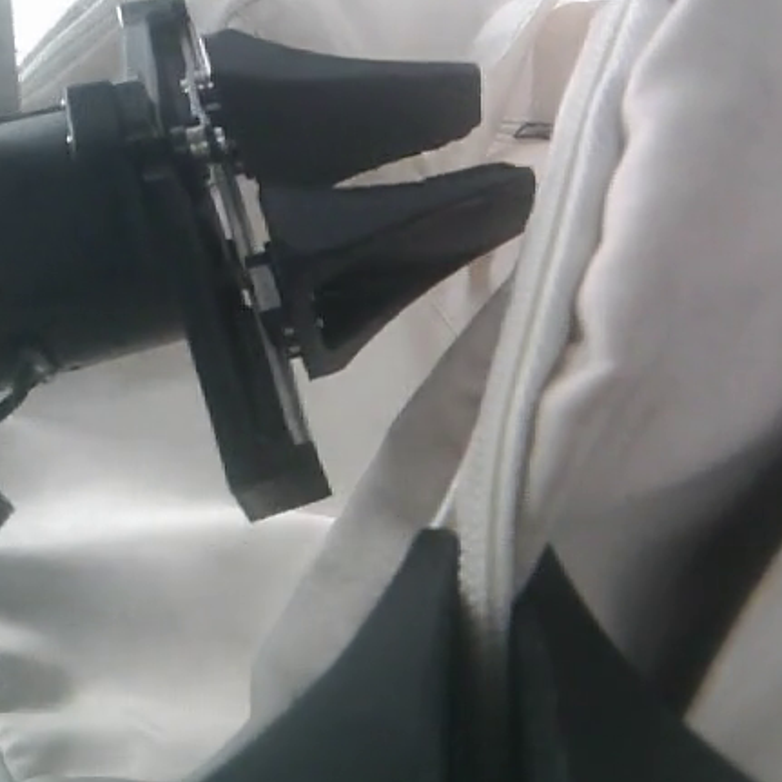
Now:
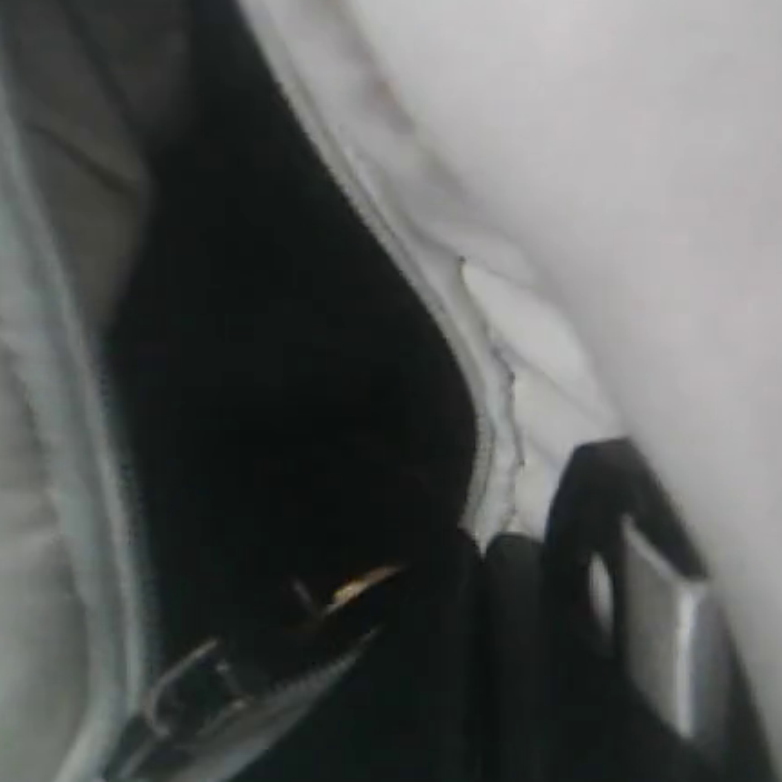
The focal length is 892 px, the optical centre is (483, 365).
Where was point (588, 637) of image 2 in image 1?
on the gripper
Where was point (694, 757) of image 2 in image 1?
on the gripper
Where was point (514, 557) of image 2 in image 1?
on the gripper
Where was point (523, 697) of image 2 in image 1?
on the gripper
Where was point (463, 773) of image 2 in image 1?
on the gripper
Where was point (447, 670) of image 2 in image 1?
on the gripper
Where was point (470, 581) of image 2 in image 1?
on the gripper
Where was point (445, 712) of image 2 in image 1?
on the gripper
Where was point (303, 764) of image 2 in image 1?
on the gripper
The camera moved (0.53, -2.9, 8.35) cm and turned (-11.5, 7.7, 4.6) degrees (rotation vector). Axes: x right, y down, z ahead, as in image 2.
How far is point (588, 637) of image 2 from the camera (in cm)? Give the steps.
Match in image 1: it moves with the camera, so can't triangulate
Depth ~ 9.1 cm
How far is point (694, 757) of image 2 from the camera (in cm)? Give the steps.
Match in image 1: it moves with the camera, so can't triangulate
Depth ~ 7.0 cm
